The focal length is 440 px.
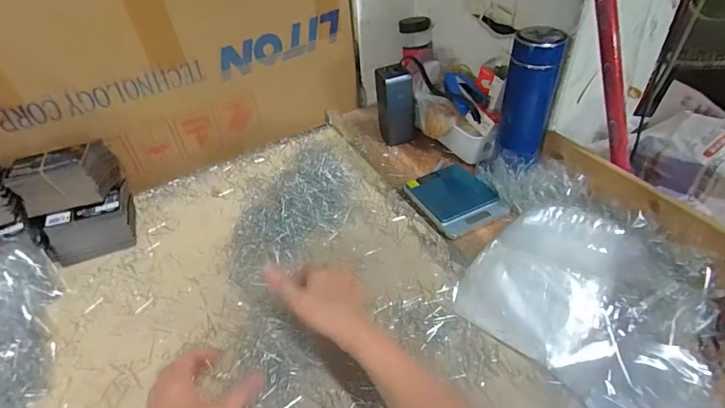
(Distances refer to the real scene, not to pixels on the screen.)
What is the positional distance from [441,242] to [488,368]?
0.601 ft

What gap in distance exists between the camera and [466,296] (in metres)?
0.517

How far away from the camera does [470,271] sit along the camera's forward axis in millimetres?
530

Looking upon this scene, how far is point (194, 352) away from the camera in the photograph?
0.433 meters

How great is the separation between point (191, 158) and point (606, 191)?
2.052 feet

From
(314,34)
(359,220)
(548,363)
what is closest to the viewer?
(548,363)

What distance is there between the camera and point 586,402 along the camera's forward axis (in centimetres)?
42.5

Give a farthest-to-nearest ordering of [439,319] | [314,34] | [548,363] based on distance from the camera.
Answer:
[314,34]
[439,319]
[548,363]

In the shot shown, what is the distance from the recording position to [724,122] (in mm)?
531

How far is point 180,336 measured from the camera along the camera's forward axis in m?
0.512

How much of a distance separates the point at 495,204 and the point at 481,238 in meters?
0.061

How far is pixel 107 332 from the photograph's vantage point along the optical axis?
0.520 m

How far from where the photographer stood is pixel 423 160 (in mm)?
725

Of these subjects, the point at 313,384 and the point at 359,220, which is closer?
the point at 313,384

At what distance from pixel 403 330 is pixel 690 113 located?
0.460m

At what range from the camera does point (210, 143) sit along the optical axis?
2.401 feet

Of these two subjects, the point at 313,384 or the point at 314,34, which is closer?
the point at 313,384

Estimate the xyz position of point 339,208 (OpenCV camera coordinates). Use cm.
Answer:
(-3.4, 0.6, 64.1)

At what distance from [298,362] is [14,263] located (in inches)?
15.19

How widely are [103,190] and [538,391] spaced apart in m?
0.581

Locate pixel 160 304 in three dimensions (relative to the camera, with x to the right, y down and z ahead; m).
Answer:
(-0.252, 0.125, 0.545)

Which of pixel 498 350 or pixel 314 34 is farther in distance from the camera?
pixel 314 34

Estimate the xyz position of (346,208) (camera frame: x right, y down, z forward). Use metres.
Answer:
(-0.024, 0.006, 0.644)
